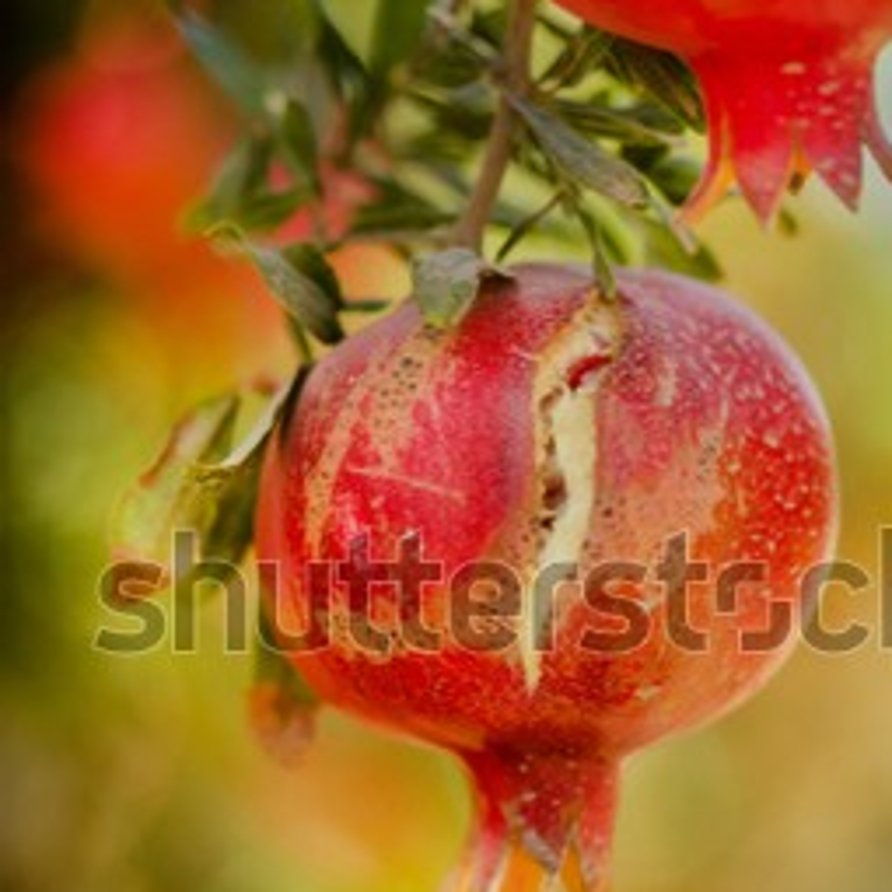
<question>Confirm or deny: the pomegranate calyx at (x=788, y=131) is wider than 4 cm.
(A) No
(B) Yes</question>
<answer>(A)</answer>
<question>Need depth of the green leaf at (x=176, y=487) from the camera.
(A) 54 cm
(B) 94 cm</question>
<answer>(A)</answer>
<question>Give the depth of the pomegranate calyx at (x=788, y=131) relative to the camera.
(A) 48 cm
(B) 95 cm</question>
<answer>(A)</answer>
